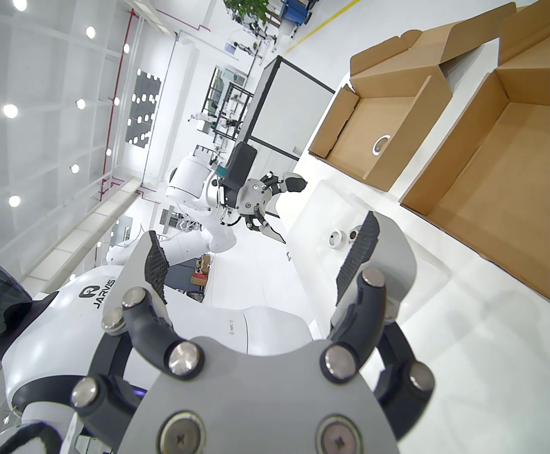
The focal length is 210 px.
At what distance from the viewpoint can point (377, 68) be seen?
1.698 ft

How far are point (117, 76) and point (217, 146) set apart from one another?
282.5 cm

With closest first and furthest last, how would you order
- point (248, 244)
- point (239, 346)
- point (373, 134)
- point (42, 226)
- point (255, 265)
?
1. point (239, 346)
2. point (373, 134)
3. point (255, 265)
4. point (248, 244)
5. point (42, 226)

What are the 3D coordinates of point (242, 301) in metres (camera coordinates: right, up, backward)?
(-0.321, -1.176, -3.030)

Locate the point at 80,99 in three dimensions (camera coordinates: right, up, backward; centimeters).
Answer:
(-365.7, 245.5, -392.2)

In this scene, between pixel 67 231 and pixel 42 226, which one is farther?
pixel 67 231

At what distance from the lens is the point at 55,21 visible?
8.836 feet

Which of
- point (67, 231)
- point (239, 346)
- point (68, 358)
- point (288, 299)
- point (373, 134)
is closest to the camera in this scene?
point (68, 358)

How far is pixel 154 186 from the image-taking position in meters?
6.170

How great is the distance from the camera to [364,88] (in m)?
0.548

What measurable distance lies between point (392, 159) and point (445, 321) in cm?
28.7

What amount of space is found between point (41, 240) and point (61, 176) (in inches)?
55.06

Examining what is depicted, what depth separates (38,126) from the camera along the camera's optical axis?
324.6 centimetres

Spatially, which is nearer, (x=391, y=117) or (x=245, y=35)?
(x=391, y=117)

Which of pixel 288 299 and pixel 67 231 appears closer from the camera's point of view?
pixel 288 299

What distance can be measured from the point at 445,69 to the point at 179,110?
636.0 cm

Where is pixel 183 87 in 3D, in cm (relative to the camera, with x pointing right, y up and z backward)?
(-209.9, 350.1, -528.5)

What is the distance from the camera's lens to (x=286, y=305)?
2.017m

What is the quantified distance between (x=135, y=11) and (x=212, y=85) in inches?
87.07

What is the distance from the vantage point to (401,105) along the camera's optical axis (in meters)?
0.447

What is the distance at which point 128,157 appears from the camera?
585.7cm

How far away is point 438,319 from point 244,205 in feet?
1.152

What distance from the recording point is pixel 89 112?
14.120 feet
